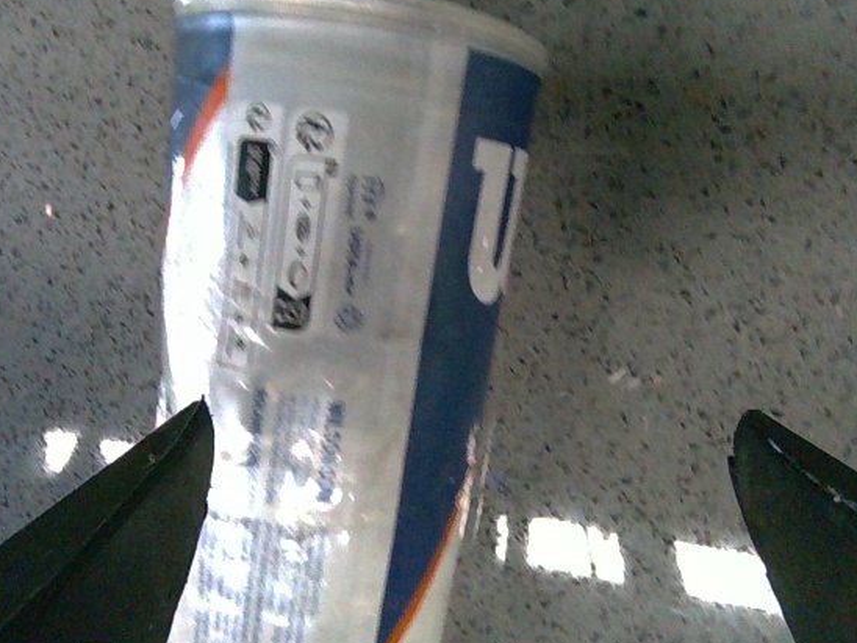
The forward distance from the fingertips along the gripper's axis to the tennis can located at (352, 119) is 2.3 cm.
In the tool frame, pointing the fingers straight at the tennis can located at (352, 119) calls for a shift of 1.7 cm to the left and 4.3 cm up.
